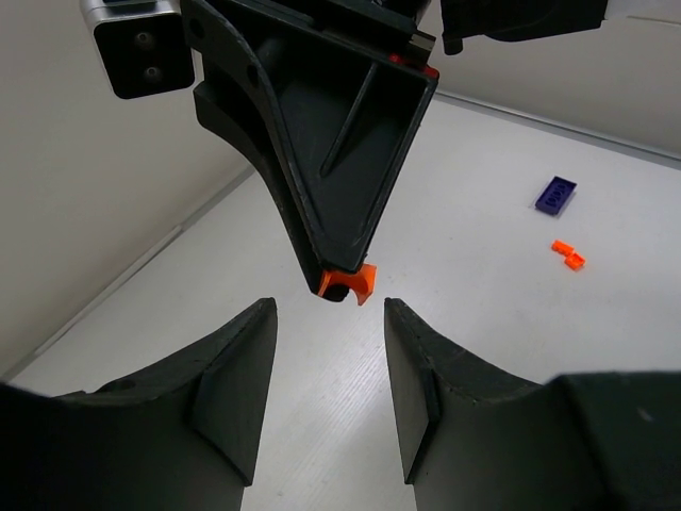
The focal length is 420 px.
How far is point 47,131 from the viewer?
420 millimetres

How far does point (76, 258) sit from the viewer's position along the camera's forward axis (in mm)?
507

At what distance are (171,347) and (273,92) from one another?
40.3 centimetres

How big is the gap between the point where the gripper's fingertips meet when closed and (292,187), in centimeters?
4.4

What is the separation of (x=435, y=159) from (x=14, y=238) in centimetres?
54.8

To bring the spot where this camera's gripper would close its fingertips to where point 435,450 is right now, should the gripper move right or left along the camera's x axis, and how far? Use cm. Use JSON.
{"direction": "right", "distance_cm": 2.1}

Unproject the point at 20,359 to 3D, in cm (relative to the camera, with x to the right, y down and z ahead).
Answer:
(-38.8, 11.8, 49.5)

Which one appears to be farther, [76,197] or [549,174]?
[549,174]

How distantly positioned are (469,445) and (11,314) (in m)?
0.574

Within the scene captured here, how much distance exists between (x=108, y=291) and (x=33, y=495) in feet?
1.863

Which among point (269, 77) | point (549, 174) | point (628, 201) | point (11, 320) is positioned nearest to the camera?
point (269, 77)

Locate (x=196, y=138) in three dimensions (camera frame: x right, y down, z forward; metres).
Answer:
(-0.208, -0.173, 0.586)

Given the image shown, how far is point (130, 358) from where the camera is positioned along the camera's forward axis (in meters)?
0.472

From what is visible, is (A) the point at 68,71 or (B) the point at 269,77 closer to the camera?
(B) the point at 269,77

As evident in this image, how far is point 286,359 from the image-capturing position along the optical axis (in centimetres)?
45.6

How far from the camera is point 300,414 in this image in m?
0.418

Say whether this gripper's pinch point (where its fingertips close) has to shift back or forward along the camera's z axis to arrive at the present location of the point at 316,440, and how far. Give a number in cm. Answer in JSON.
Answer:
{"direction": "forward", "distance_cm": 25.2}

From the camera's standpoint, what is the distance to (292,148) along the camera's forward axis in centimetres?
14.5

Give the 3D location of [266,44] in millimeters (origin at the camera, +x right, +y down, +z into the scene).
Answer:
(-29, -82, 156)

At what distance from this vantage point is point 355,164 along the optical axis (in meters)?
0.147

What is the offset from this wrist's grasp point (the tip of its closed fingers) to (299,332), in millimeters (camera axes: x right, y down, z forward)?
(-44, 65, 325)

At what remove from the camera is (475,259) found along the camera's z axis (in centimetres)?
51.7

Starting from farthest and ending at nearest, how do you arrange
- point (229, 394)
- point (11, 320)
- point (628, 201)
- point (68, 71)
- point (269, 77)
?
point (628, 201), point (11, 320), point (68, 71), point (269, 77), point (229, 394)

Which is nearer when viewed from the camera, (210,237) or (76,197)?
(76,197)

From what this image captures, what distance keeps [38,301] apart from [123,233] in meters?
0.126

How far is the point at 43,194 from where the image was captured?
1.452ft

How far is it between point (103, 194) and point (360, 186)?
1.540 ft
